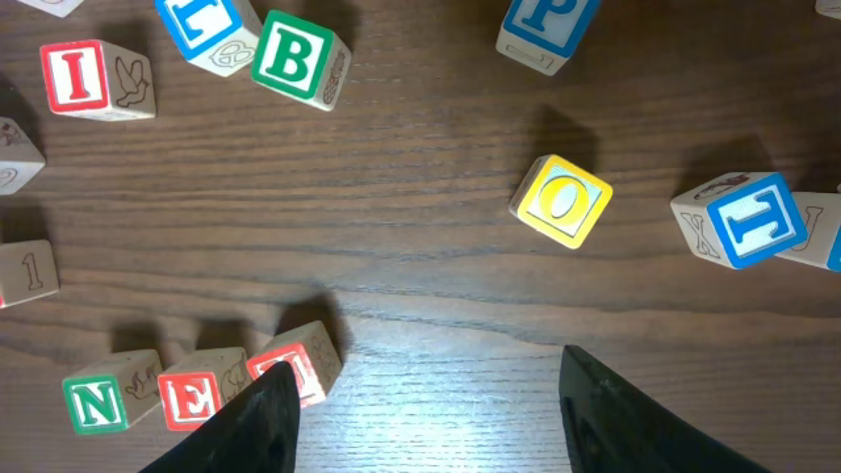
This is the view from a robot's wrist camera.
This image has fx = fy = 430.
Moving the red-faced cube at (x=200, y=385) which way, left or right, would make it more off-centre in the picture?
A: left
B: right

A

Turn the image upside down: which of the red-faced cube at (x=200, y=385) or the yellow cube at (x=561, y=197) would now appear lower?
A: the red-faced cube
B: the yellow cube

B

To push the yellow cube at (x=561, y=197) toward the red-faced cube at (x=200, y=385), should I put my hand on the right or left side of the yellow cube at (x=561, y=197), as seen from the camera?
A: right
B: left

A

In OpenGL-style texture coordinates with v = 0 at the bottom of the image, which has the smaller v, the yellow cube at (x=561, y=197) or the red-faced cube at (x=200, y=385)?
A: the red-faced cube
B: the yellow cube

A

